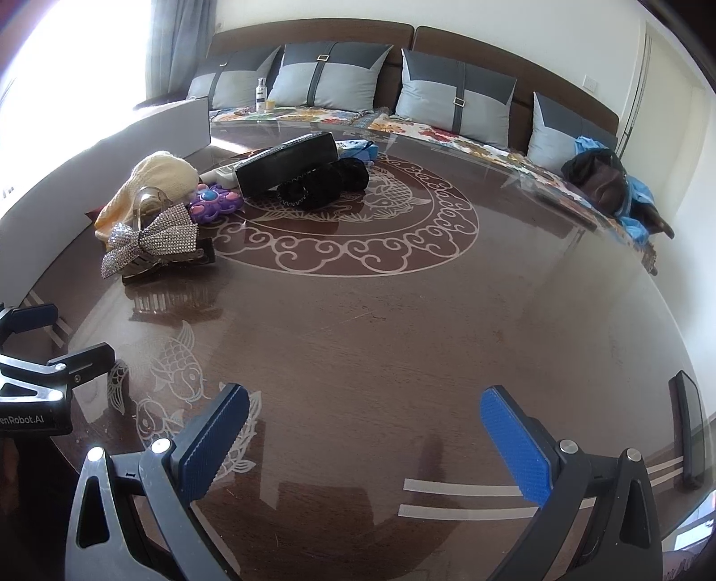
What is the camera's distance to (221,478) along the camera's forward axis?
0.315 feet

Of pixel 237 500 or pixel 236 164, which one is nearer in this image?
pixel 237 500

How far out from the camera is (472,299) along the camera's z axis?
0.638ft

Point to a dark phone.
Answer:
[689, 424]

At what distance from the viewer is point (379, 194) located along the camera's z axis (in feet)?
0.947

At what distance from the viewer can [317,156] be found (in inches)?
9.26

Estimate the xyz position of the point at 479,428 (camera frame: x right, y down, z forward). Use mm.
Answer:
(63, 66, 129)

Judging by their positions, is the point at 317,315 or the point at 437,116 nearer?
the point at 317,315

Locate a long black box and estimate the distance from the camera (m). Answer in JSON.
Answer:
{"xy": [286, 162], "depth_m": 0.225}

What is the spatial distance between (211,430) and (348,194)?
0.263 metres

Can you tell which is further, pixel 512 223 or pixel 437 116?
pixel 437 116

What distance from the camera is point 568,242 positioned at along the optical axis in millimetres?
308

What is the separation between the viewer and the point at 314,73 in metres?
0.927

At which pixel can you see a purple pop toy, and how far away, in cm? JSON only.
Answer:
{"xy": [214, 204], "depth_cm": 21.2}

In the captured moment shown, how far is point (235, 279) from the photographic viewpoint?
0.177m

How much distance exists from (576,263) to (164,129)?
0.607m

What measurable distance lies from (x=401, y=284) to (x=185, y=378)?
152mm

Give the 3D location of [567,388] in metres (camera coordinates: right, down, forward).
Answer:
(0.146, 0.058, 0.150)

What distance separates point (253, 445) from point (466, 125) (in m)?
1.323

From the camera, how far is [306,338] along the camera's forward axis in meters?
0.154

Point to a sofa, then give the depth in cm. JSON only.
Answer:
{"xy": [402, 89], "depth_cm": 102.2}

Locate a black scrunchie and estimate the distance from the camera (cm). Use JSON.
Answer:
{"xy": [322, 181], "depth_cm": 23.2}
